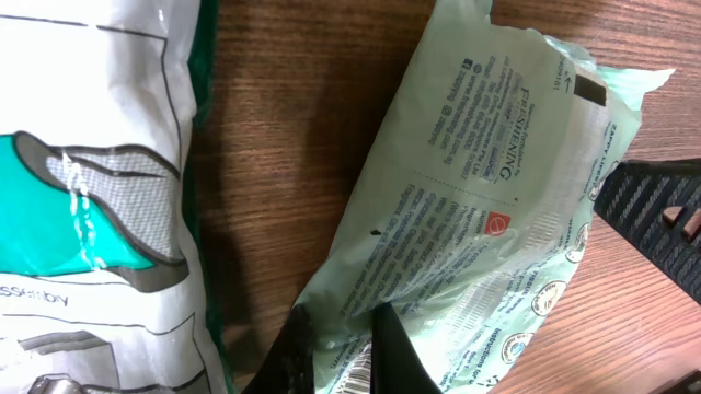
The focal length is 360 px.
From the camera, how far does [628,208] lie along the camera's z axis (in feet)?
0.332

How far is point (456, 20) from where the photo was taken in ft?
0.253

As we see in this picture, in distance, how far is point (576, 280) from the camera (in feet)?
0.562

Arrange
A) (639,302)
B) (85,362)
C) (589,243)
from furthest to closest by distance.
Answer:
(639,302)
(589,243)
(85,362)

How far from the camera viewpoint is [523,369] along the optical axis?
191mm

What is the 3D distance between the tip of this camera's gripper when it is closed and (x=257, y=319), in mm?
25

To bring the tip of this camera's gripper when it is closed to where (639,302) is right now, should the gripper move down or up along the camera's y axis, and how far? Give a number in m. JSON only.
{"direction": "down", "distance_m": 0.032}

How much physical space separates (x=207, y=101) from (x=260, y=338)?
0.068 m

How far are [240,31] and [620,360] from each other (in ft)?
1.080

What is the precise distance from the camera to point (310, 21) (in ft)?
0.233

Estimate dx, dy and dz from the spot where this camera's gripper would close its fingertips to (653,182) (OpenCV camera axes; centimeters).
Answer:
(8.3, -3.8, 0.1)

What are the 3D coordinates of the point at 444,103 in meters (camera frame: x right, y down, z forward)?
(0.020, -0.020, 0.076)

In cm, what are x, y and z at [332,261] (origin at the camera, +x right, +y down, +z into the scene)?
(-0.5, 1.5, 8.5)

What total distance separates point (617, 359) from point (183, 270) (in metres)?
0.312

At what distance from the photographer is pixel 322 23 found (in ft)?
0.237

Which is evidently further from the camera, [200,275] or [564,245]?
[564,245]

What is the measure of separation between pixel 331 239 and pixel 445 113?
0.044 metres

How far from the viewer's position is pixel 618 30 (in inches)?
4.28

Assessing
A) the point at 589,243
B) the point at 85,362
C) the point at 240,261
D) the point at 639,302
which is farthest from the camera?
the point at 639,302

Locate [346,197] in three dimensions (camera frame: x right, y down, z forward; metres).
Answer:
(-0.001, 0.000, 0.094)

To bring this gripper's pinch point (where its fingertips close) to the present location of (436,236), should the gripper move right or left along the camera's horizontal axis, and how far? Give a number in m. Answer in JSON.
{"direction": "right", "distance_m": 0.020}

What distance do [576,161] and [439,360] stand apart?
0.210 ft

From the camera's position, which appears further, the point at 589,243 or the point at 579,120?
the point at 589,243

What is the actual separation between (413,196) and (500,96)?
2.8cm

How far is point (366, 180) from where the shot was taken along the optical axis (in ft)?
0.273

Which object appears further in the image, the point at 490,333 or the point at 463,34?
the point at 490,333

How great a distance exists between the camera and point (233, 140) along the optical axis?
7.5 cm
